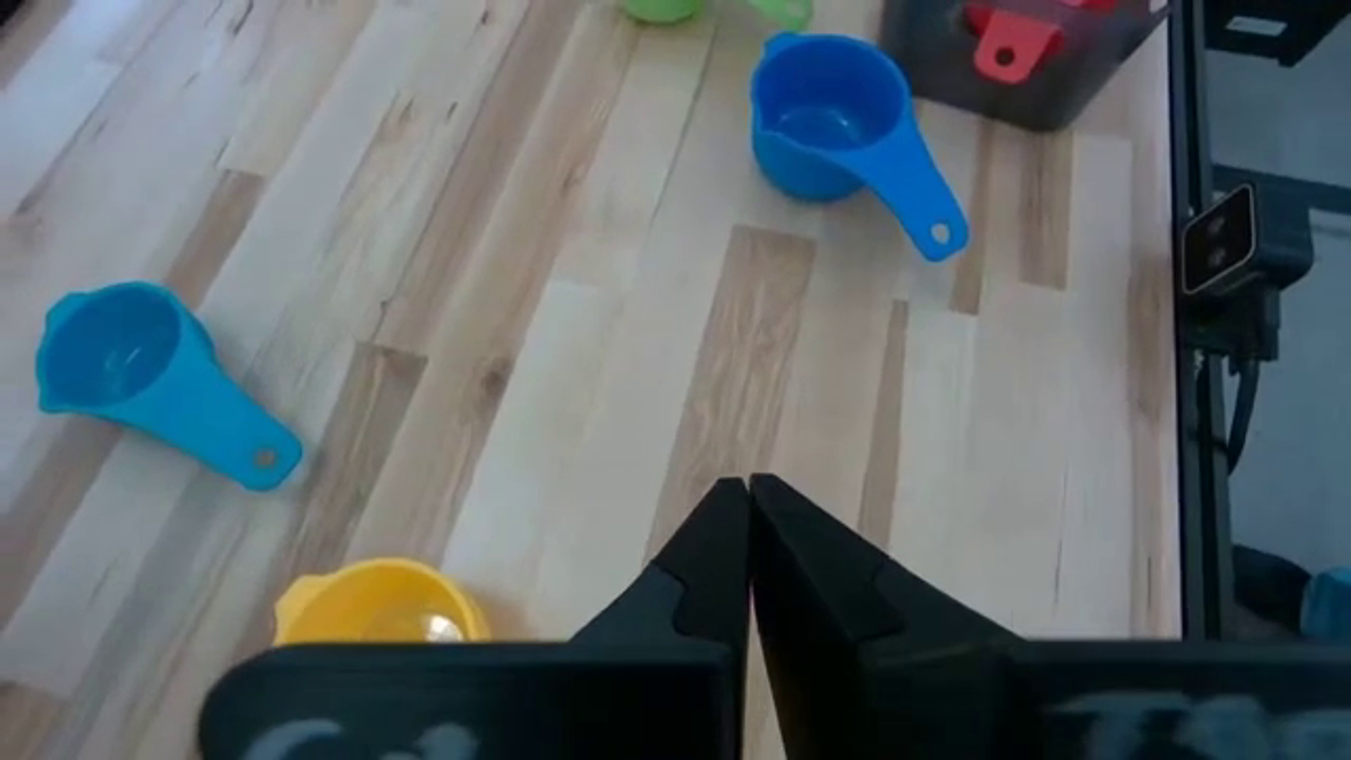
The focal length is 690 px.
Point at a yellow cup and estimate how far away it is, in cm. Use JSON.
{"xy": [387, 600], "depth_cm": 28.4}
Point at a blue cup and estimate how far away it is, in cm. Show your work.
Location: (129, 370)
Edges: (47, 327), (264, 410)
Size in pixels = sqrt((264 - 47)^2 + (410 - 327)^2) = 232 px
True size ≈ 11.1 cm
Depth = focal length * true size / size in pixels = 690 * 11.1 / 232 = 33.0 cm
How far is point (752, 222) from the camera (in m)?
0.37
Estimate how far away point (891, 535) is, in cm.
30.8
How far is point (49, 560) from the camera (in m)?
0.31
